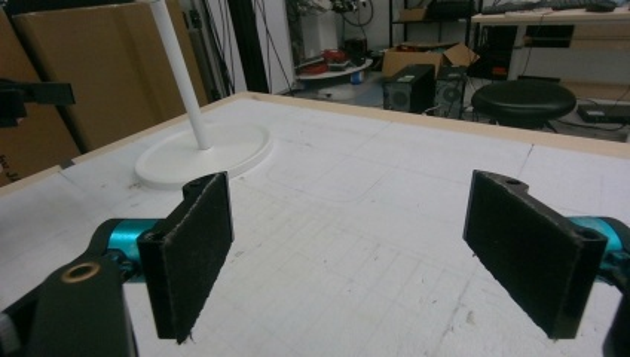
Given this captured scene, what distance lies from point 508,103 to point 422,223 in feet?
3.167

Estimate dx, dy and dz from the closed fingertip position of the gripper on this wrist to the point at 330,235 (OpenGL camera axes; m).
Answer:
(0.007, -0.046, -0.199)

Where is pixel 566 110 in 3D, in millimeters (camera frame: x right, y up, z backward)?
(798, 216, -1010)

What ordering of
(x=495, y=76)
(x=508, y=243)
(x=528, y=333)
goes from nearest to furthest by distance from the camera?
(x=508, y=243), (x=528, y=333), (x=495, y=76)

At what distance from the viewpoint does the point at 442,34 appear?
3158mm

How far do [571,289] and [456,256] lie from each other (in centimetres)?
22.0

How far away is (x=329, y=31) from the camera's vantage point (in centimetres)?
334.1

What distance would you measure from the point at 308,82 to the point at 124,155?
2.875m

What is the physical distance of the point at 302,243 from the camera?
307 mm

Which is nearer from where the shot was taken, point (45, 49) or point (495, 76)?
point (45, 49)

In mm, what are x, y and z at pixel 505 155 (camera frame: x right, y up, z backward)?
(235, 29, -393)

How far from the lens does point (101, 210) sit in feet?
1.328

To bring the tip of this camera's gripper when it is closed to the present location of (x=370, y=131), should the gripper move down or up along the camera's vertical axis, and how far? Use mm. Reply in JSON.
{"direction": "up", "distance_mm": 82}

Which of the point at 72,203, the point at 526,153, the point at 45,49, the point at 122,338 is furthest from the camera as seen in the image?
the point at 45,49

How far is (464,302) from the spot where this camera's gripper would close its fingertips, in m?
0.175

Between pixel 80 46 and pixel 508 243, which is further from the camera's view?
pixel 80 46

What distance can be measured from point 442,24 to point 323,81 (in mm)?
1267

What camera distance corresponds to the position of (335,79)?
3.266m

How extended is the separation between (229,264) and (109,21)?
176.6 cm

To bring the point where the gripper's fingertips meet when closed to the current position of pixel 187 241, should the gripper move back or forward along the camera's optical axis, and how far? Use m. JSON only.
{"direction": "back", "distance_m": 0.038}

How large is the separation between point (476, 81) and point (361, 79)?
3.424 ft

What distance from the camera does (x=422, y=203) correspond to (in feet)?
1.099

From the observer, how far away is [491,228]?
9.0cm

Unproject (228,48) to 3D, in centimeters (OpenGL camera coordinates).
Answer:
(-40.4, 61.5, -151.2)

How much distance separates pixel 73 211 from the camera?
40.9cm

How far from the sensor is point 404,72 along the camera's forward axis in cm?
188.0
